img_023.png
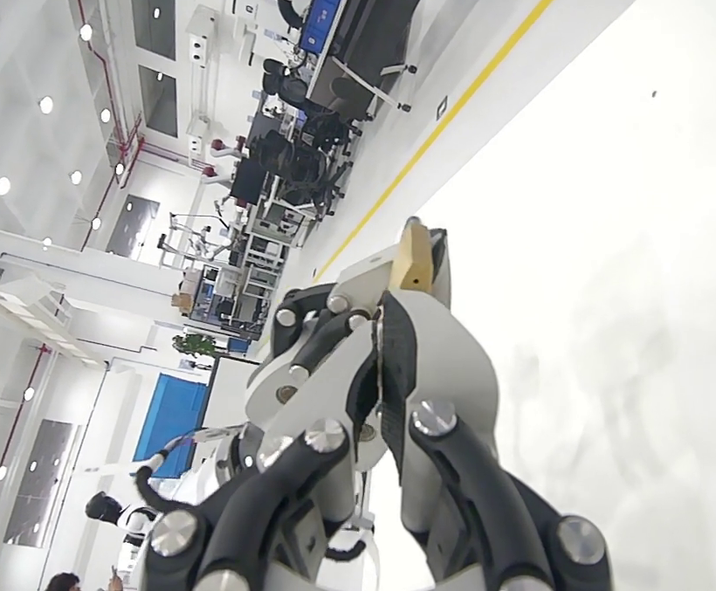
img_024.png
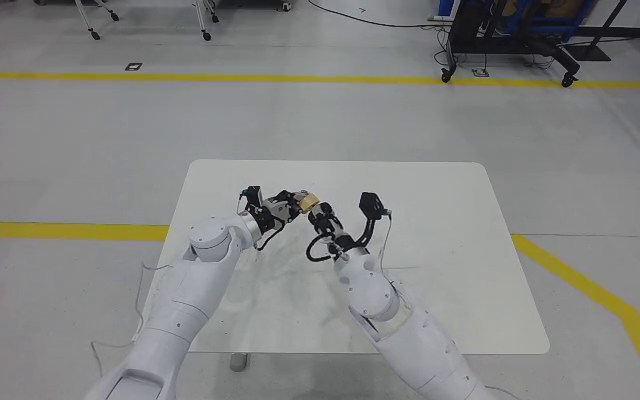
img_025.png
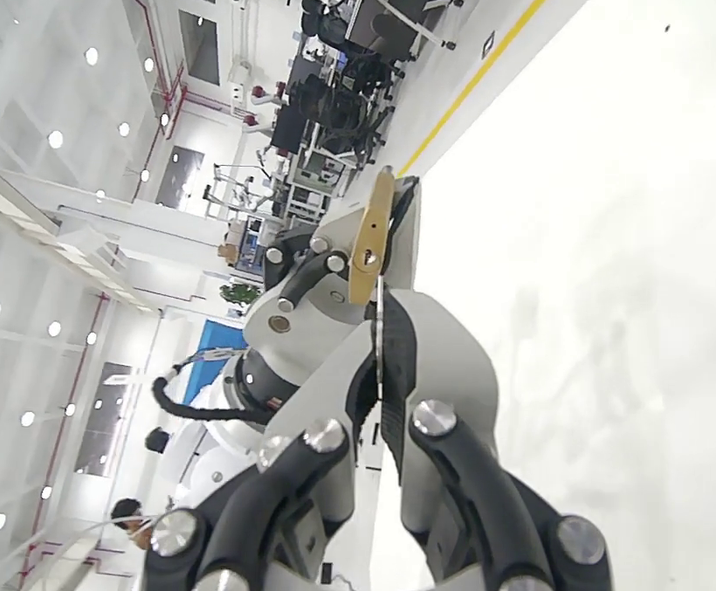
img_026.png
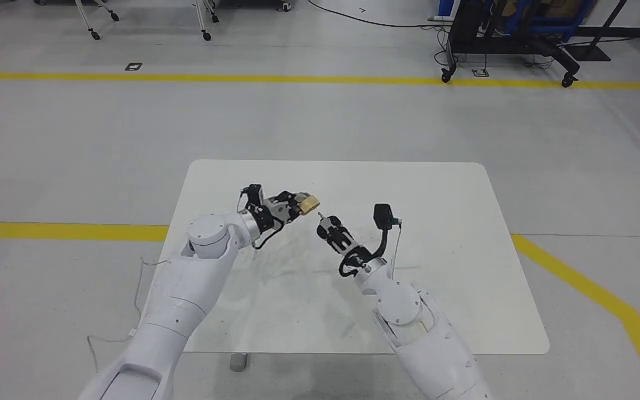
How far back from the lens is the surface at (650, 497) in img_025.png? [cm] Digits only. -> 20.8
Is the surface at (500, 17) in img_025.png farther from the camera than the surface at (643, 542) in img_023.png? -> yes
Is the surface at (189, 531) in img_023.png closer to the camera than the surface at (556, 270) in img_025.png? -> yes
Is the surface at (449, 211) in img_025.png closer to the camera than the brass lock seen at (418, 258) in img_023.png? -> no
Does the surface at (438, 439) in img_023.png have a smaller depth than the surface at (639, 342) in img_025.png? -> yes
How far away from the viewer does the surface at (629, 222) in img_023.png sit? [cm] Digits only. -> 30.7
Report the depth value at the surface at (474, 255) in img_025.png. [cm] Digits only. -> 44.6
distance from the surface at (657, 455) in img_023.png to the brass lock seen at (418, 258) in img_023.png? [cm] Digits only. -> 20.0
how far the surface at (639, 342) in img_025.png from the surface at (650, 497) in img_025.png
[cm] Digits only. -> 8.5
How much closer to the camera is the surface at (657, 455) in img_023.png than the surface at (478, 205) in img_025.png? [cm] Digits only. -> 22.0
